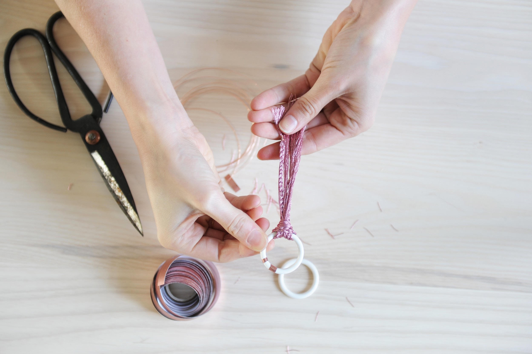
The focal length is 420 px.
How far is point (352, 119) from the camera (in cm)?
32.9
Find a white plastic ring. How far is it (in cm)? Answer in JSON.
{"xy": [283, 269], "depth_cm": 31.5}
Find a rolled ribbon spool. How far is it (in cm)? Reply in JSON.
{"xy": [185, 287], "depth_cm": 35.3}
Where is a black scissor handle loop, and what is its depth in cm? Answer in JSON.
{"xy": [72, 69], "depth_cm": 35.1}
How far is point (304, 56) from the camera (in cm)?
36.1
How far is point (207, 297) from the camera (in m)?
0.335
